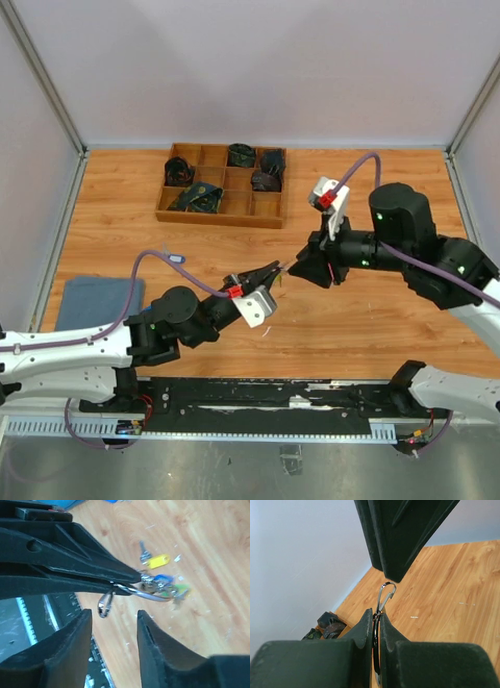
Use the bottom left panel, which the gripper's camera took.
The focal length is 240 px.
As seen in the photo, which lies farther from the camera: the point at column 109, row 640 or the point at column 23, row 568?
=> point at column 109, row 640
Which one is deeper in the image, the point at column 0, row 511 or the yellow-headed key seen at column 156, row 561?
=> yellow-headed key seen at column 156, row 561
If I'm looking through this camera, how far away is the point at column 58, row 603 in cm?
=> 52
